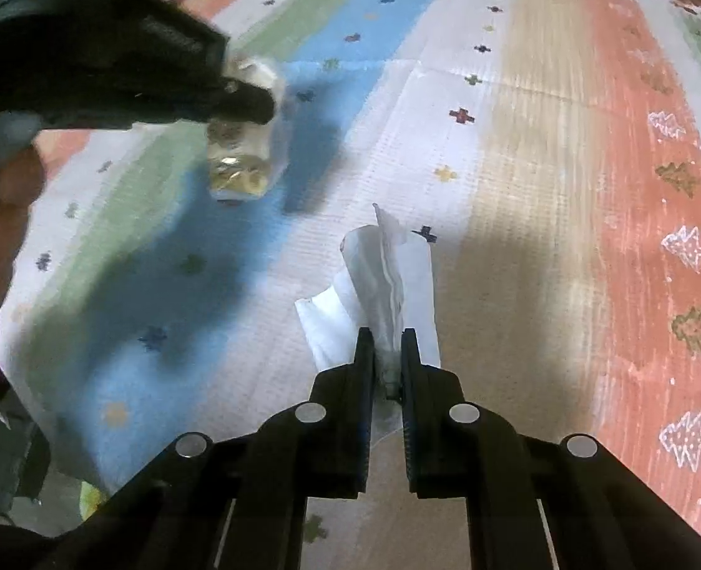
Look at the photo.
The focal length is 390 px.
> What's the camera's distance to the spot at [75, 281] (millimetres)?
Estimated at 264 millimetres.
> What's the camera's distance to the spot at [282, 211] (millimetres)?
Estimated at 254 millimetres.
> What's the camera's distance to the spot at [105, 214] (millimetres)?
Estimated at 292 millimetres.
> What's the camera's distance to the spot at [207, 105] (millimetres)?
Estimated at 142 millimetres.
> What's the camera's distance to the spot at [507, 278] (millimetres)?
Estimated at 205 millimetres.
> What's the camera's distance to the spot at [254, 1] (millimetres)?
Estimated at 464 millimetres.
